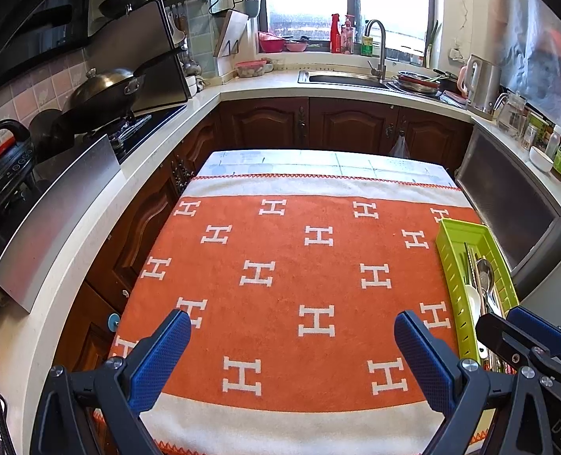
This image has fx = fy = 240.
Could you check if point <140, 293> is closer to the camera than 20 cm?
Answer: No.
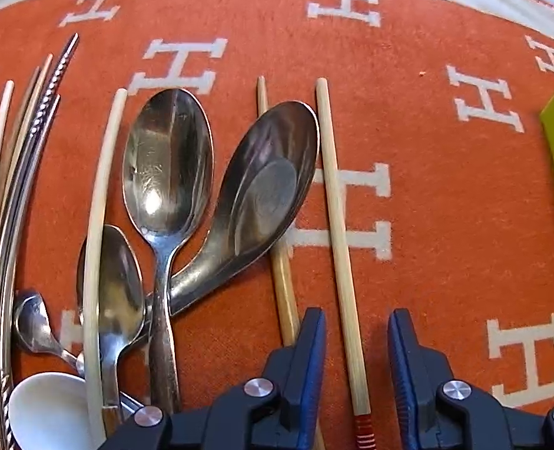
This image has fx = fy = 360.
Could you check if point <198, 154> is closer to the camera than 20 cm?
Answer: Yes.
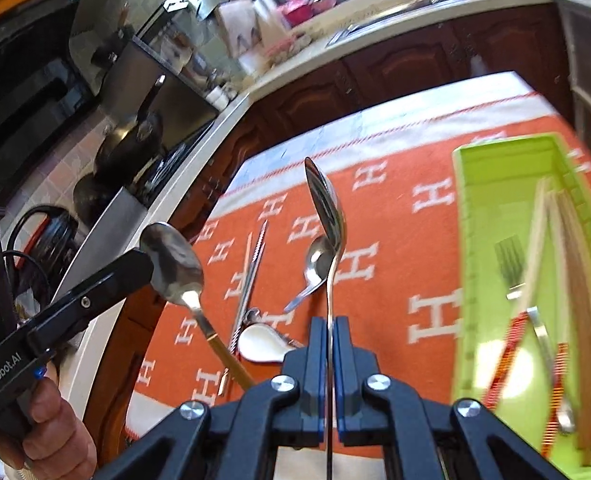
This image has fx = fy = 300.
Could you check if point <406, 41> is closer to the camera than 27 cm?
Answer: No.
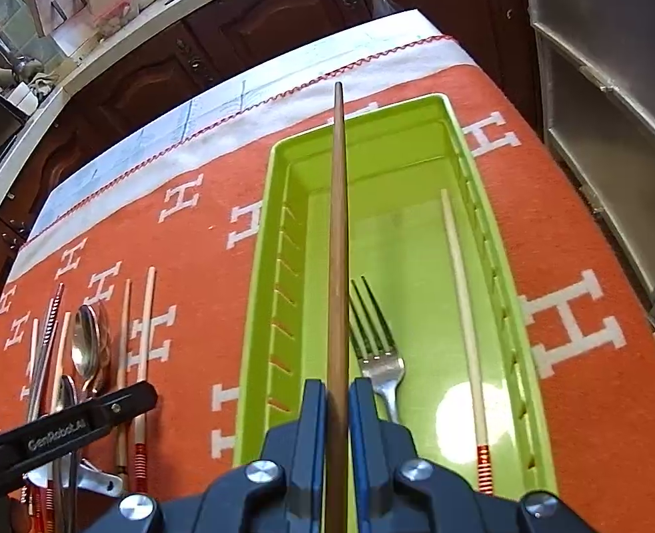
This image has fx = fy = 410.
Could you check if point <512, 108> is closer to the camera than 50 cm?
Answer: Yes.
